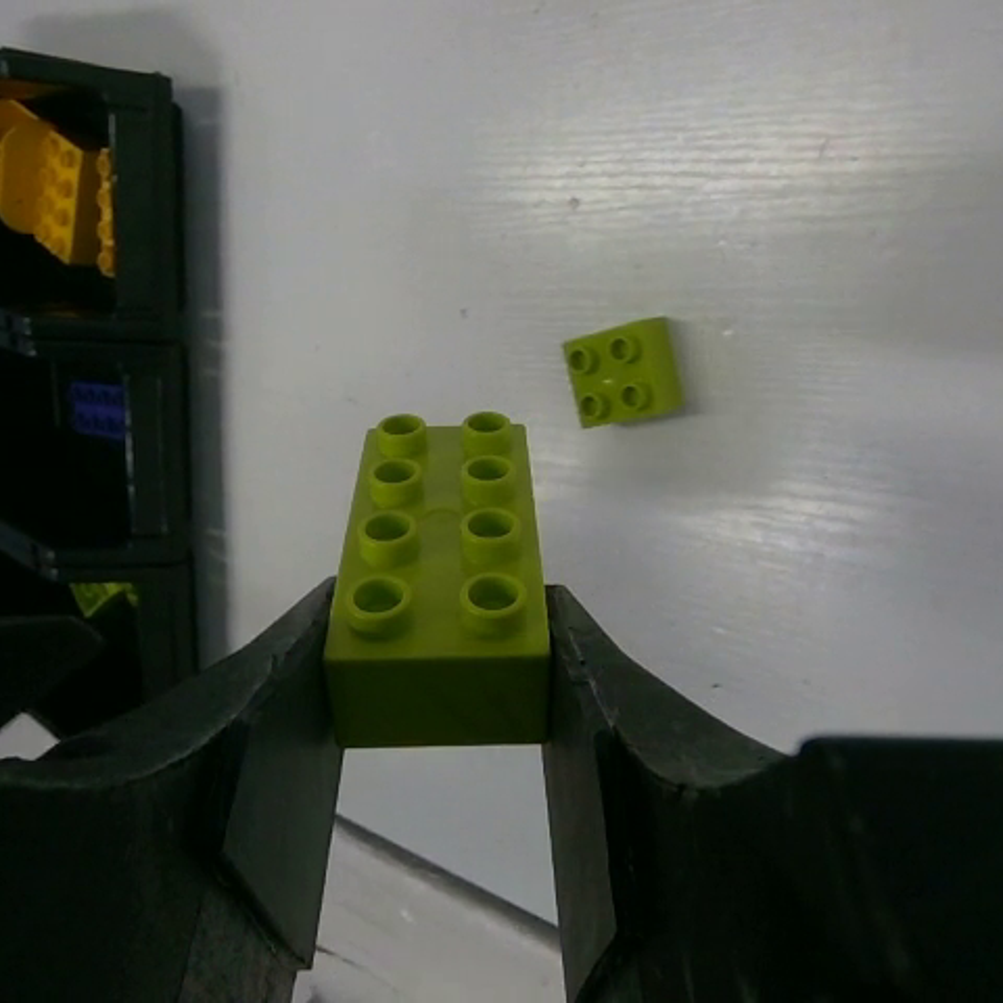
Operator: Edge to edge, how wide is the long lime-green eight-stud plastic brick near (435, 523)?
a. 3.2 centimetres
b. 5.3 centimetres
Robot: a
Operator: Which of the long black plastic tray and the long lime-green eight-stud plastic brick near (435, 523) is the camera farther from?
a. the long black plastic tray
b. the long lime-green eight-stud plastic brick
Robot: a
Operator: For my depth test, please say which of the white bench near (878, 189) and the blue-purple brick near (97, 404) is the farther object.
a. the white bench
b. the blue-purple brick
Robot: b
